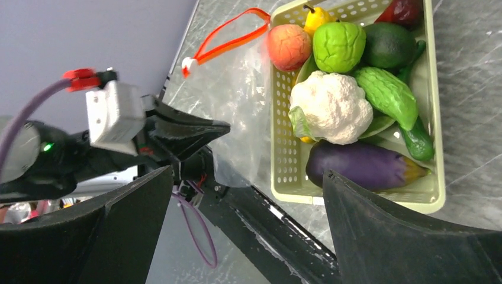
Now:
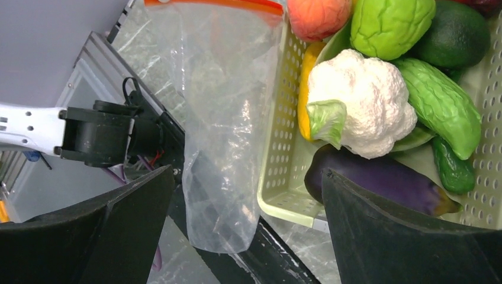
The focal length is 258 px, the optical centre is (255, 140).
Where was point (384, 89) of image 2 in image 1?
[336, 92]
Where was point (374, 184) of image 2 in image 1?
[352, 163]
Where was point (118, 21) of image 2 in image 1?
[164, 85]
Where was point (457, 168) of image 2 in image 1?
[417, 140]
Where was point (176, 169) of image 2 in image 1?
[217, 186]
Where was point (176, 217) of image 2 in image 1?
[222, 225]
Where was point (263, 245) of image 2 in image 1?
[290, 236]
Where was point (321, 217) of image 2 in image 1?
[319, 195]
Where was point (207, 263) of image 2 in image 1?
[250, 259]
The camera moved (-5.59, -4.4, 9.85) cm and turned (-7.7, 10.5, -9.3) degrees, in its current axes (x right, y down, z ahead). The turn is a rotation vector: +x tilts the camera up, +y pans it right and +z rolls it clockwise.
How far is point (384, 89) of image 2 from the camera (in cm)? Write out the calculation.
Match in image 1: (336, 92)
Lens distortion: small
With the camera's turn undone = (336, 92) rotated by (7.7, -10.5, 9.3) degrees = (297, 68)
Shift in x = 297 - 384 = -87 px
Pixels from centre = 297 - 255 = 42 px
Depth = (focal length · move right - pixels from centre · move ahead) / shift = (258 · (-5.59) - 42 · 9.85) / (-87) = (-1442.22 - 413.7) / (-87) = -1855.92 / (-87) = 21.3 cm
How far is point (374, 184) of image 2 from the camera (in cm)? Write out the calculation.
Match in image 1: (352, 163)
Lens distortion: small
With the camera's turn undone = (352, 163) rotated by (7.7, -10.5, 9.3) degrees = (299, 139)
Shift in x = 299 - 374 = -75 px
Pixels from centre = 299 - 255 = 44 px
Depth = (focal length · move right - pixels from centre · move ahead) / shift = (258 · (-5.59) - 44 · 9.85) / (-75) = (-1442.22 - 433.4) / (-75) = -1875.62 / (-75) = 25.0 cm
